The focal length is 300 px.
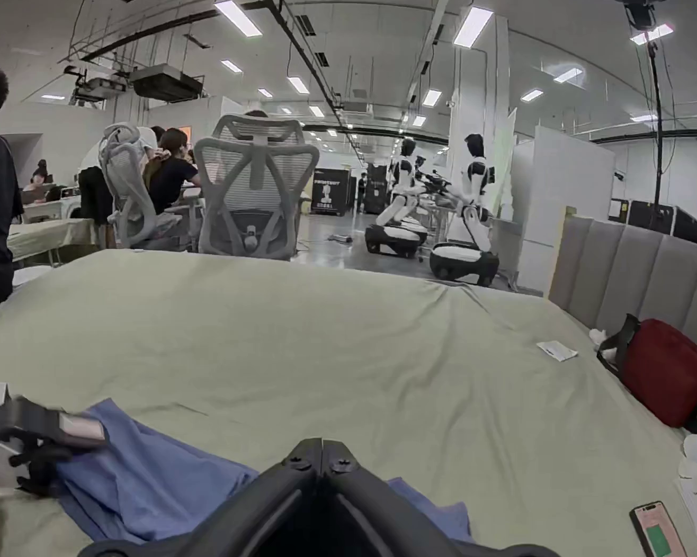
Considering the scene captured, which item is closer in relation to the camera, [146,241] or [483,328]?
[483,328]

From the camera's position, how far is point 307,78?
6.38 m

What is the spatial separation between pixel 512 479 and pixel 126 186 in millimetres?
1902

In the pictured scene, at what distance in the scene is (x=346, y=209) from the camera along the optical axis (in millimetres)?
7110

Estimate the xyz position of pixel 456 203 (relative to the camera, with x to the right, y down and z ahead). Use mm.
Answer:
(1125, -799, 2986)

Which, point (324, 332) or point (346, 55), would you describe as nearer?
point (324, 332)

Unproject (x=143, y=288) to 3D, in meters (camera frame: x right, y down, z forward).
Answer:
(-0.567, 0.015, 0.708)

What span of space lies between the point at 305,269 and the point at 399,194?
2.97 metres

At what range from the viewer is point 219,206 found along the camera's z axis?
1198 millimetres

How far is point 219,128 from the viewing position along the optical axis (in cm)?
102.5

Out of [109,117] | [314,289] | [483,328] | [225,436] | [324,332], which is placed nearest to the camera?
[225,436]

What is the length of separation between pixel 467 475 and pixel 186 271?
920 millimetres

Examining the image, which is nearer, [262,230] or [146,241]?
[262,230]

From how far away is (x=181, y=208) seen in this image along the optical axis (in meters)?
1.54

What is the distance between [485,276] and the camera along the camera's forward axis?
2805 mm

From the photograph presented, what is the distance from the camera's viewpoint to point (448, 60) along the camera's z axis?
5226 mm

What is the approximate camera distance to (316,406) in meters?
0.37

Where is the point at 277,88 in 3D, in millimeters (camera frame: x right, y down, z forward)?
(-1717, -4927, 6657)

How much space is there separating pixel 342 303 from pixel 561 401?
538mm

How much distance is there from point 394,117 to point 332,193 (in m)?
2.69

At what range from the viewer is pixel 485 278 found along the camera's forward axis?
9.219 feet

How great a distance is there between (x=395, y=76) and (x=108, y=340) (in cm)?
811.7

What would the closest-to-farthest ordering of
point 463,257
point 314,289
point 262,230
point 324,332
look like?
point 324,332
point 314,289
point 262,230
point 463,257
